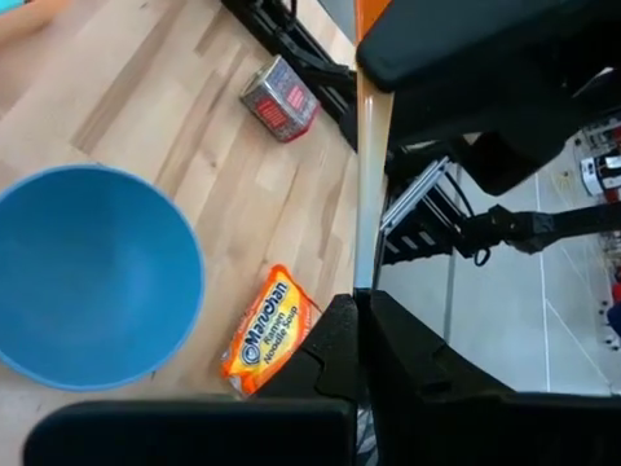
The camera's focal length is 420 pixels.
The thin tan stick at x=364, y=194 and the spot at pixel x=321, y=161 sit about 19.7 inches from each other.
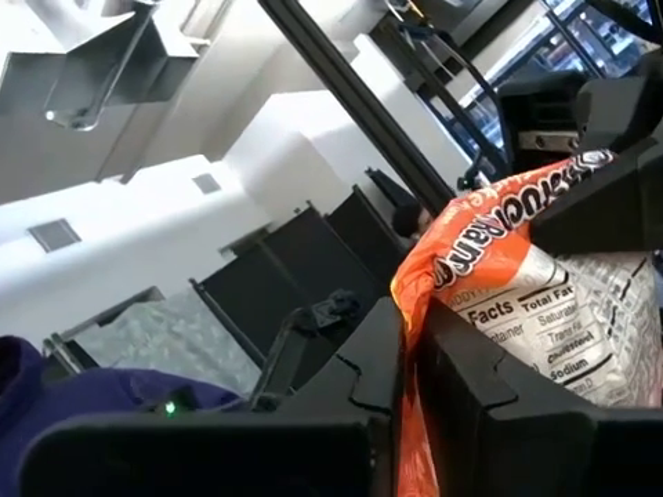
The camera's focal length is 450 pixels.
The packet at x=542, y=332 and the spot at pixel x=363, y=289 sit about 130.9 inches from each other.
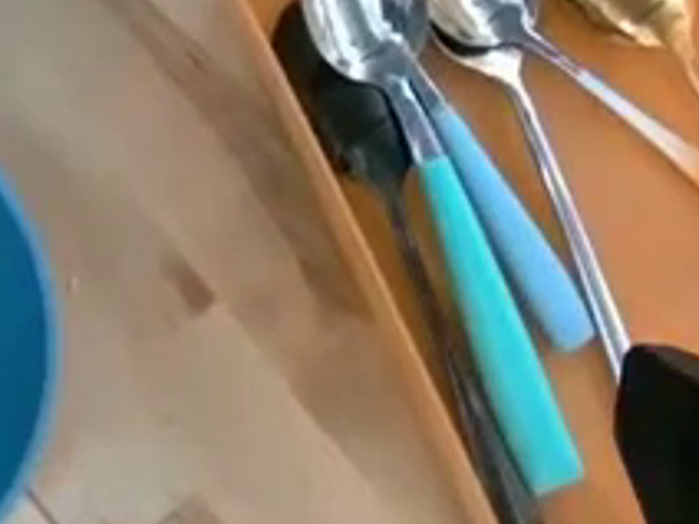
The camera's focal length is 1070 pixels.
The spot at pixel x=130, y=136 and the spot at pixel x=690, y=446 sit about 10.8 inches from each other.
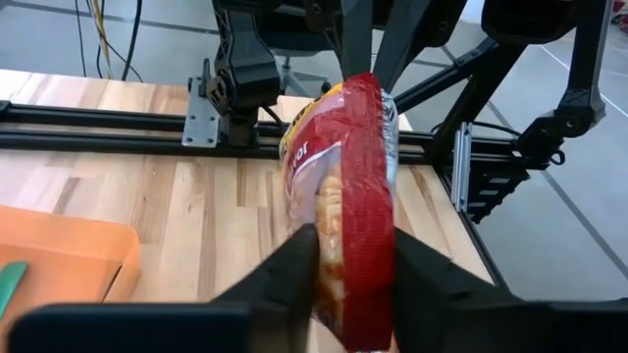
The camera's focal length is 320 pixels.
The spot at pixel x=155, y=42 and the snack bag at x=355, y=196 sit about 106.0 inches from each other.
